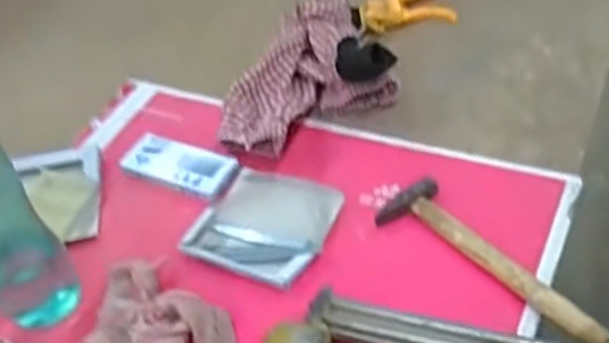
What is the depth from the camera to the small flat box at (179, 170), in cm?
75.7
